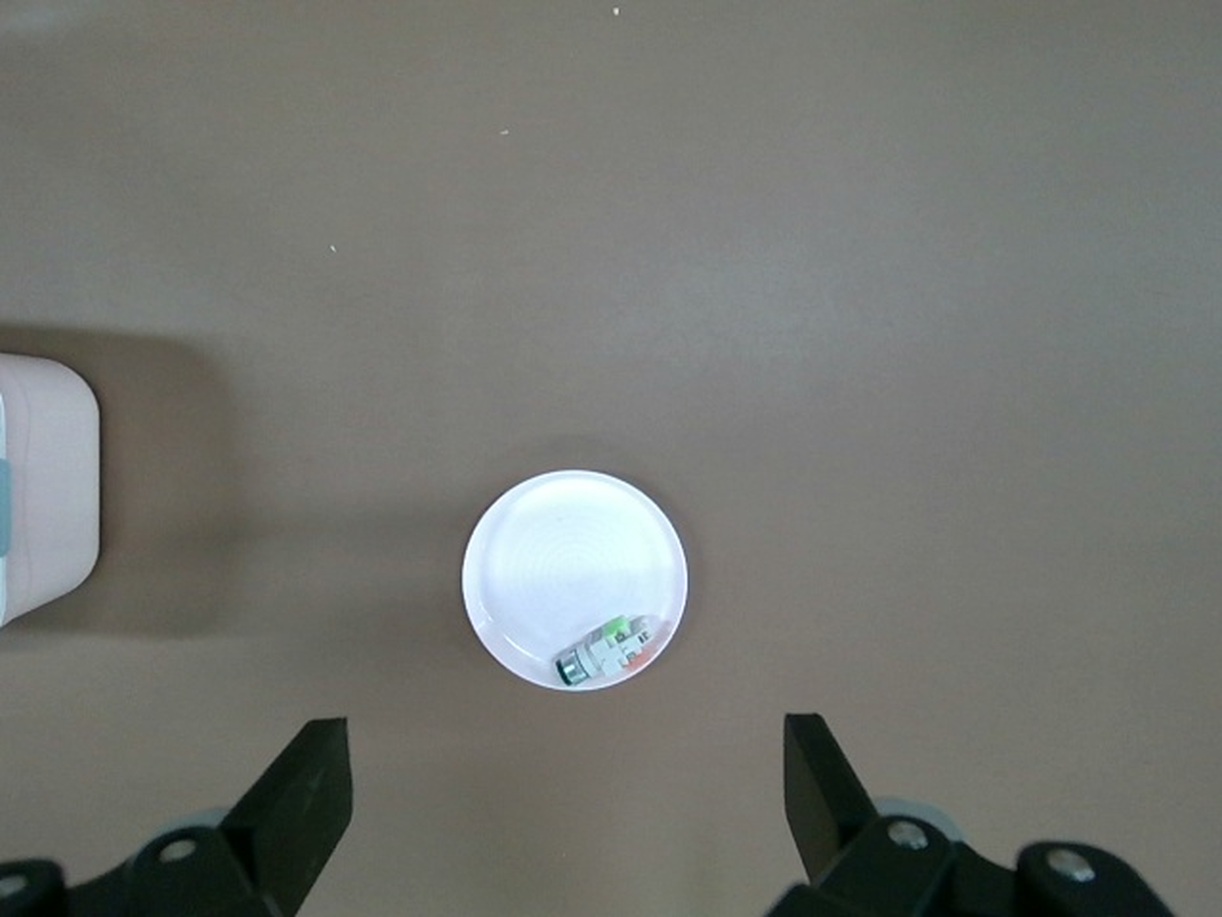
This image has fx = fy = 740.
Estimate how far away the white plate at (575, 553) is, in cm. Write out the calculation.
Actual span ≈ 18.4 cm
Opposite edges: (463, 580), (686, 580)
Apparent span = 686 - 463 = 223 px
Distance = focal length × actual span / apparent span = 740 × 18.4 / 223 = 61.1 cm
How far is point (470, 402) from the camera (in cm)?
60.7
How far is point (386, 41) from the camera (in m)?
0.58
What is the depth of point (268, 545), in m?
0.62
